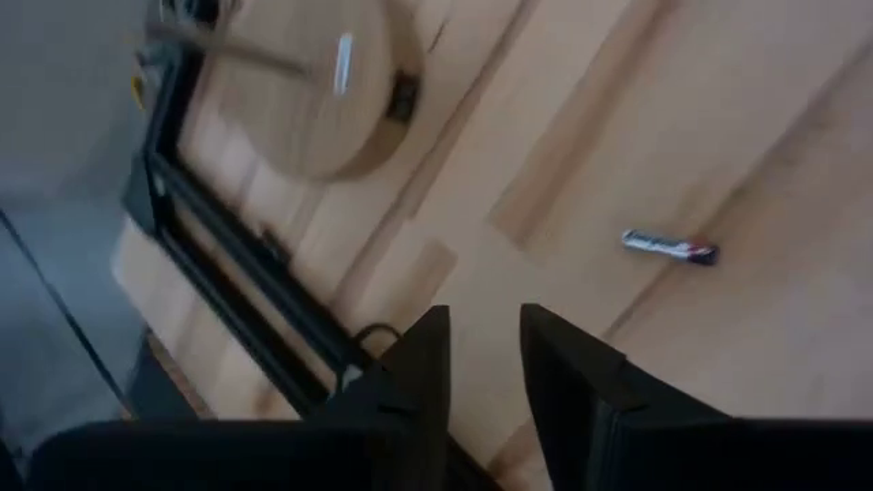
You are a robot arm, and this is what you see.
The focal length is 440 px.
**Question:** How far away from the fingertips is the black-and-copper Duracell battery at pixel (699, 253)? [centimetres] Format: JSON
**Answer:** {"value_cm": 15.7}

